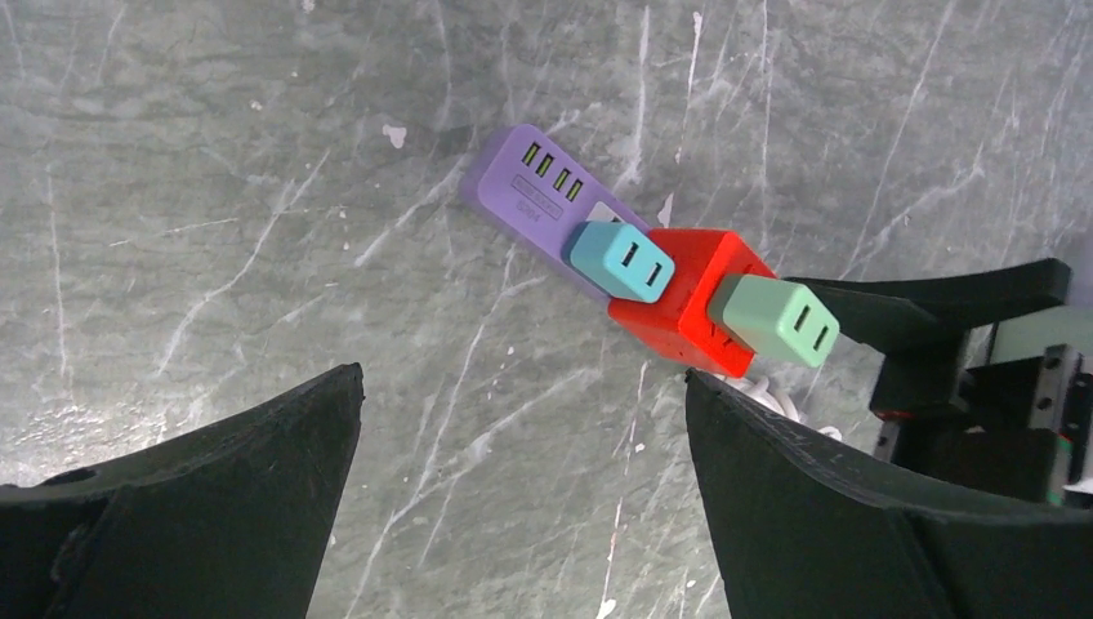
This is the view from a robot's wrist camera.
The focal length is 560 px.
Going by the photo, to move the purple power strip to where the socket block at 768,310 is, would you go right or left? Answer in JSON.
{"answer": "right"}
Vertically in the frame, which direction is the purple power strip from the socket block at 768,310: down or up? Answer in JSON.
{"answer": "up"}
